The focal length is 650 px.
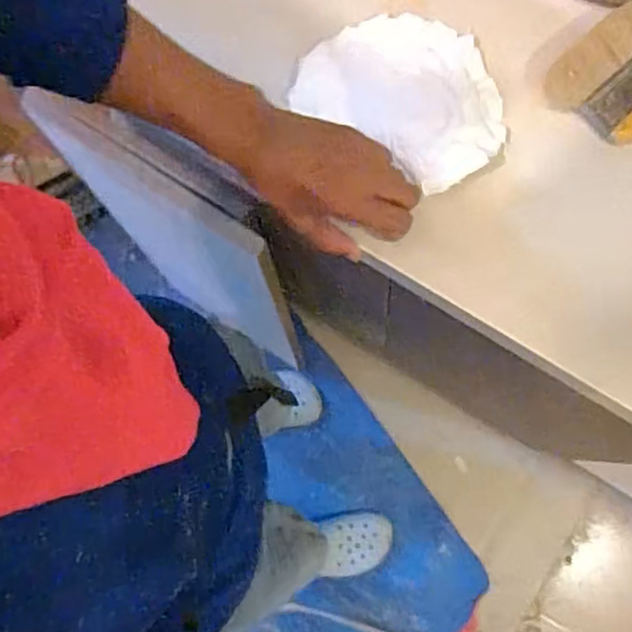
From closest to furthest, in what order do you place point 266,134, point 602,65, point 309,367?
point 266,134 → point 602,65 → point 309,367

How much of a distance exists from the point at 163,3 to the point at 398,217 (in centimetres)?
31.4

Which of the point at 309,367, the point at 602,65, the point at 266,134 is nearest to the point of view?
the point at 266,134

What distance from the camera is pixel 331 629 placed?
1.320 metres

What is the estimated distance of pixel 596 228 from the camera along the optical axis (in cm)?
54.8

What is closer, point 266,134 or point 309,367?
point 266,134

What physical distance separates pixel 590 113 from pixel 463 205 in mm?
138

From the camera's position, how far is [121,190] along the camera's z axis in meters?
0.917

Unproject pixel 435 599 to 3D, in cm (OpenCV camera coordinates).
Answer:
(24.7, 57.1, 129.5)

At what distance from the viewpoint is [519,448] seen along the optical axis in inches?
51.79

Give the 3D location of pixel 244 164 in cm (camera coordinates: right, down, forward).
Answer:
(-5.1, -11.3, 48.9)

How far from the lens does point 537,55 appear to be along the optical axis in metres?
0.571

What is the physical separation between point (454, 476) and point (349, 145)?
989mm

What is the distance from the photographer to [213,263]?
3.294 ft

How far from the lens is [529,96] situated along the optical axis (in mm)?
559

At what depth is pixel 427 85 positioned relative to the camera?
57.0cm

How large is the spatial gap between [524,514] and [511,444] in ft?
0.469

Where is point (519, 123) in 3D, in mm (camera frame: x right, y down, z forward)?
(185, -174, 565)

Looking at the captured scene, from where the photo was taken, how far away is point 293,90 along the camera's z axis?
0.590m

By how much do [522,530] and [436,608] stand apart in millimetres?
232

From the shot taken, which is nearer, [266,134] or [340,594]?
[266,134]

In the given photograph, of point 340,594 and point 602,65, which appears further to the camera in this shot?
point 340,594

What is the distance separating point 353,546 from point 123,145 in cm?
90.9
